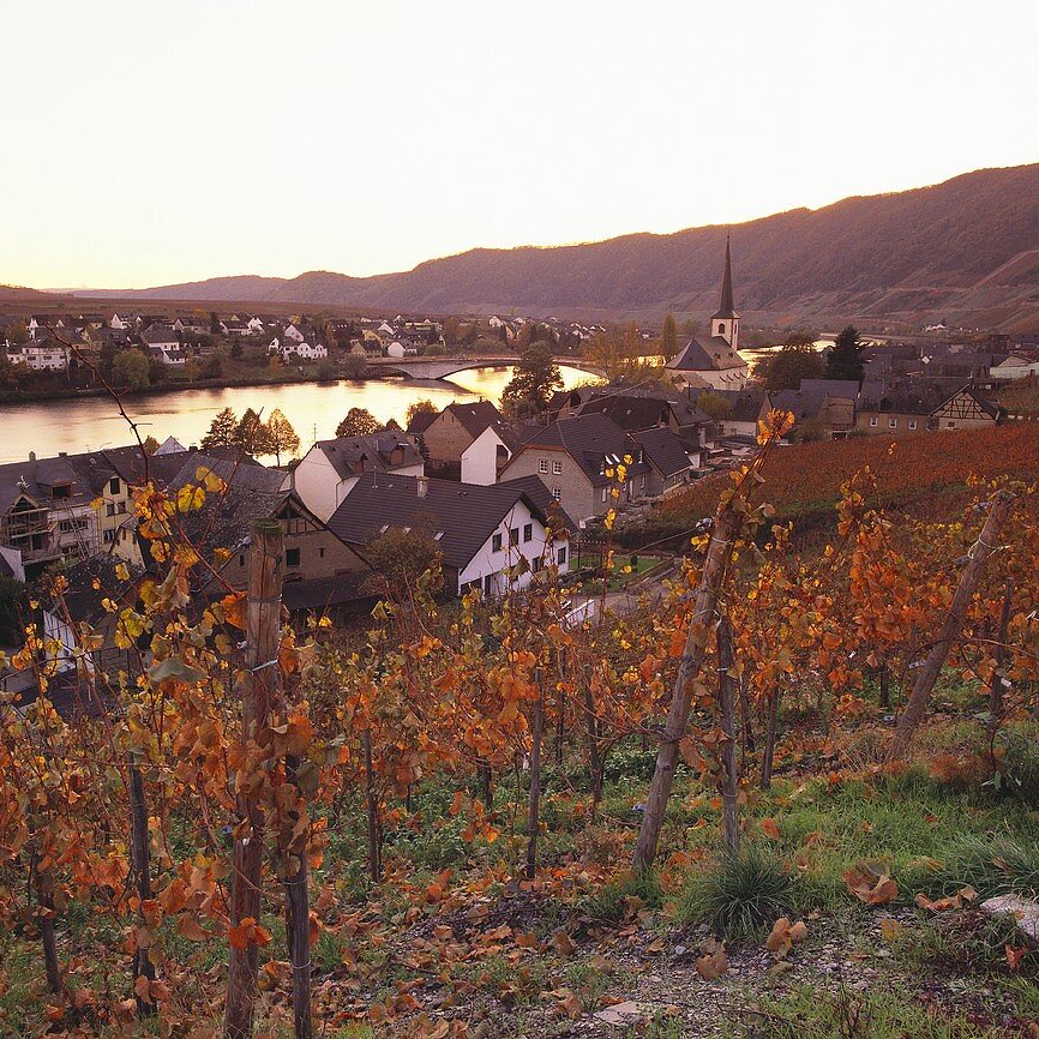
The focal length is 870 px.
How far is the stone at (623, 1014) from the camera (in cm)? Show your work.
Edge pixels: (594, 1017), (651, 1009)
Physical size ≈ 25.3 cm
Apparent size = sqrt((651 - 594)^2 + (1017 - 1009)^2) = 58 px
Distance from the camera = focal length * physical size / apparent size = 870 * 25.3 / 58 = 379.5 cm
